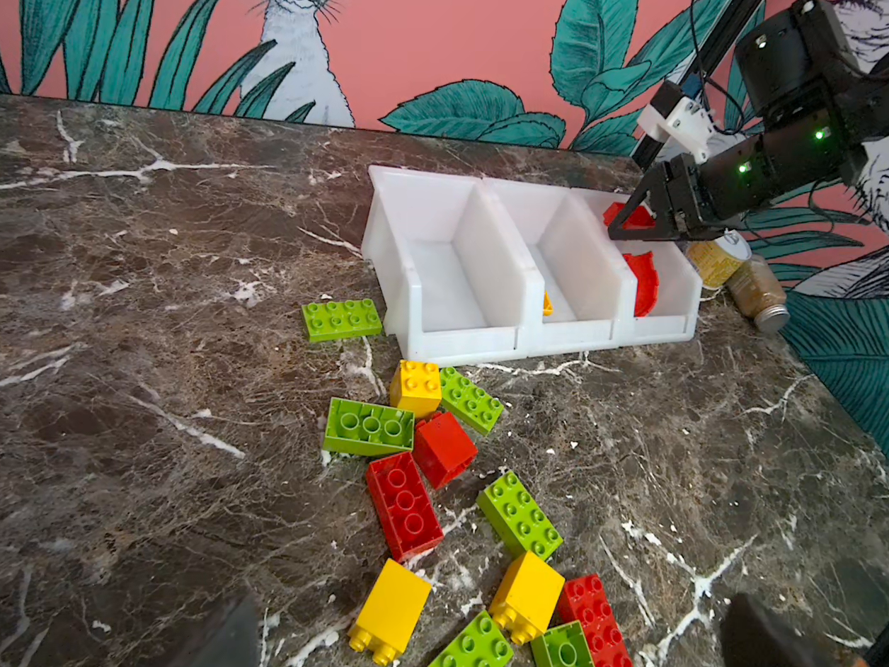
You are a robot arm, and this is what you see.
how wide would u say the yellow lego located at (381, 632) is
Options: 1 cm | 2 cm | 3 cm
3 cm
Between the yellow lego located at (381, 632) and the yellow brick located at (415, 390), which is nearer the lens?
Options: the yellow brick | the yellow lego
the yellow lego
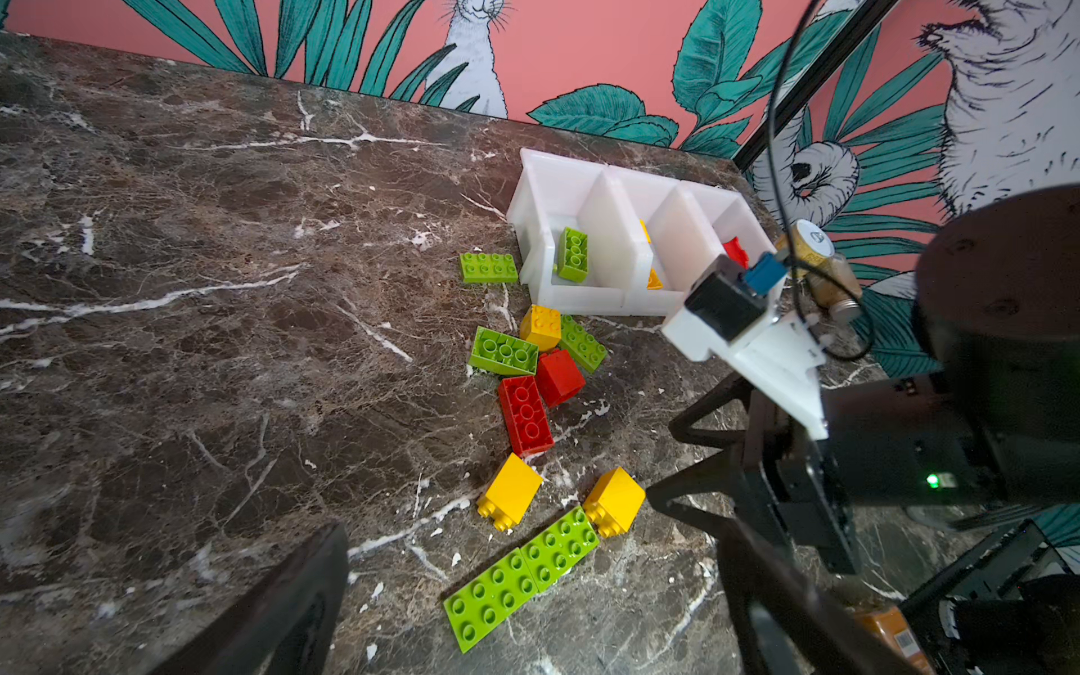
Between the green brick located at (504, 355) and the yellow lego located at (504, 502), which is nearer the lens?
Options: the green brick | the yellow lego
the yellow lego
